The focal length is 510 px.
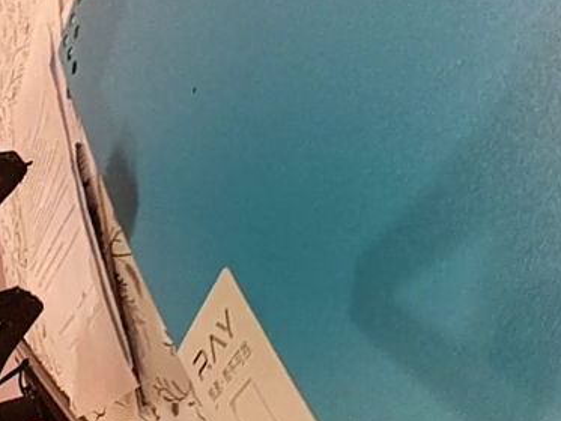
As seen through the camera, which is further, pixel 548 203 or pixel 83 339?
pixel 83 339

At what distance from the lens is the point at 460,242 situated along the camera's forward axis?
0.359 ft

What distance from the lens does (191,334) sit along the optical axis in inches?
8.55

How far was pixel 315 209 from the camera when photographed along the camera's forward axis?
0.462 feet

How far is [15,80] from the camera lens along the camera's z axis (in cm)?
50.1

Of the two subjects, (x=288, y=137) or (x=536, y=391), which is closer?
(x=536, y=391)

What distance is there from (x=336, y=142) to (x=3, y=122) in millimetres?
573

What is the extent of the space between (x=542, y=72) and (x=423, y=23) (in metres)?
0.031

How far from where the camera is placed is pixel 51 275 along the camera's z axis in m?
0.435

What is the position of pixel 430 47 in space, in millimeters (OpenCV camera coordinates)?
(34, -37, 109)

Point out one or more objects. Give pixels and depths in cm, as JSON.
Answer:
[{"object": "folder", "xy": [456, 98], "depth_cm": 10.6}]

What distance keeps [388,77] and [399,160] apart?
0.020 m

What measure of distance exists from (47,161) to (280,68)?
32.7 cm

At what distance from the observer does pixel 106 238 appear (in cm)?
30.7

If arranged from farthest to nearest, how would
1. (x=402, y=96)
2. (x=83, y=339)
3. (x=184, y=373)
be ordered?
(x=83, y=339) > (x=184, y=373) > (x=402, y=96)

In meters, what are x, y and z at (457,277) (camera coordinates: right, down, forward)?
(0.040, 0.015, 0.111)

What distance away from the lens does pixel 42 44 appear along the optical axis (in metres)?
0.399

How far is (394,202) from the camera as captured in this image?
12.2 centimetres
